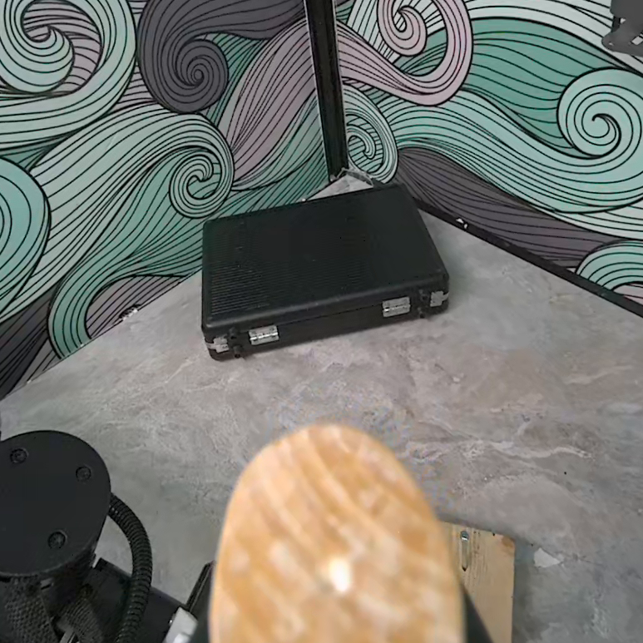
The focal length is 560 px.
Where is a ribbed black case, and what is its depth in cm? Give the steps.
Position in the image: (323, 266)
Opposite edges: (202, 293), (433, 242)
Size in the image = sqrt((433 - 202)^2 + (293 - 242)^2) = 237 px
Real size: about 29.9 cm
Distance from the camera = focal length * real size / size in the image = 560 * 29.9 / 237 = 70.6 cm
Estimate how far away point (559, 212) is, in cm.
74.2
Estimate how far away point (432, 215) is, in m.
0.913
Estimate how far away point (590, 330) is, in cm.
67.7
